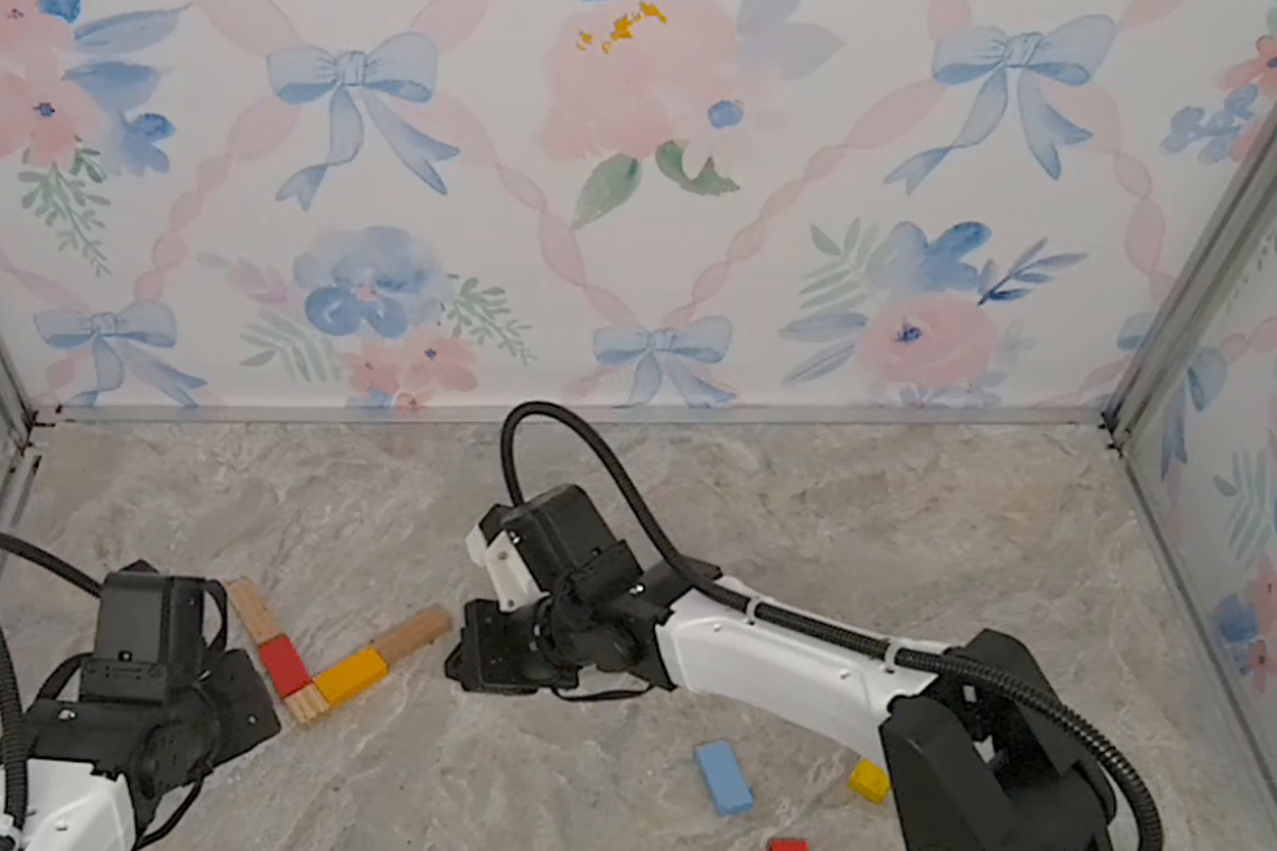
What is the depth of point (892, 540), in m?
1.136
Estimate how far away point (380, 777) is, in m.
0.974
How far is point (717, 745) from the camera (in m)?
0.988
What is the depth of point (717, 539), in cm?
113.9
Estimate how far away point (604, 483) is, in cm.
117.9
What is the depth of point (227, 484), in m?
1.176
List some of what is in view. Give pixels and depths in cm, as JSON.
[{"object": "yellow rectangular block", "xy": [353, 674], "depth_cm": 102.7}]
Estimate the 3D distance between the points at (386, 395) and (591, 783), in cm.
50.4
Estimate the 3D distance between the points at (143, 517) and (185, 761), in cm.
55.2
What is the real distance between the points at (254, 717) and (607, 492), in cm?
51.1
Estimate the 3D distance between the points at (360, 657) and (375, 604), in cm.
6.4
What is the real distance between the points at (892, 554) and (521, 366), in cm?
42.1
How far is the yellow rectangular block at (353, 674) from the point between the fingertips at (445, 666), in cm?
10.9
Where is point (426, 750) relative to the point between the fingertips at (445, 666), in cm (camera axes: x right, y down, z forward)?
-1.7, 7.5, 2.8
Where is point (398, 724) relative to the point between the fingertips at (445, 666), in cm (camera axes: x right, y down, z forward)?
-4.3, 5.5, 4.4
